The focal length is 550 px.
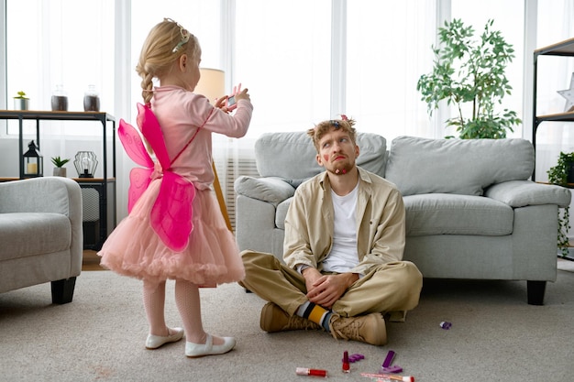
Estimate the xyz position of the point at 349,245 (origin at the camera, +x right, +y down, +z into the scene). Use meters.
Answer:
(0.25, 0.22, 2.18)

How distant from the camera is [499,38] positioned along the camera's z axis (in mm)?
4125

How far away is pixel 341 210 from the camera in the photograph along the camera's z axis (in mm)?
2236

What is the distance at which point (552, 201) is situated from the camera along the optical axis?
238 cm

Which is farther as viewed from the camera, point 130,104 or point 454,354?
point 130,104

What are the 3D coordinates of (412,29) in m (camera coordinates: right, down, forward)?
(1.06, -1.37, 4.70)

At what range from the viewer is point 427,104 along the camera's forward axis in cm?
457

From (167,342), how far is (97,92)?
2605mm

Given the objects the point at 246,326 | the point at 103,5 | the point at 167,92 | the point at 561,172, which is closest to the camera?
the point at 167,92

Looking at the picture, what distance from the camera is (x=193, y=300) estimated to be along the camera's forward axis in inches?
66.7

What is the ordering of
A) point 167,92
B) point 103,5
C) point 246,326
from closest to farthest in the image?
point 167,92 → point 246,326 → point 103,5

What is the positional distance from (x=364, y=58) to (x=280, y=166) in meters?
2.04

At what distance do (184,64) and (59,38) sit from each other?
2969 mm

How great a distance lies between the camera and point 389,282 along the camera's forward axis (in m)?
1.89

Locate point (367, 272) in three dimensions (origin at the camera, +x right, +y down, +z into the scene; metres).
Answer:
(0.29, 0.30, 2.02)

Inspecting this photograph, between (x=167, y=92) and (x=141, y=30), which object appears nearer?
(x=167, y=92)

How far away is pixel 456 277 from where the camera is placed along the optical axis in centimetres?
244

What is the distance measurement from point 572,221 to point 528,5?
189cm

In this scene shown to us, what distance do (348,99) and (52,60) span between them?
7.77 ft

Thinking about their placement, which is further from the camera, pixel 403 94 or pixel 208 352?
pixel 403 94

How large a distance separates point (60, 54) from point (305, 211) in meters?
2.88

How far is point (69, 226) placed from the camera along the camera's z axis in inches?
93.4

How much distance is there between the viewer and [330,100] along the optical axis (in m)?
4.72
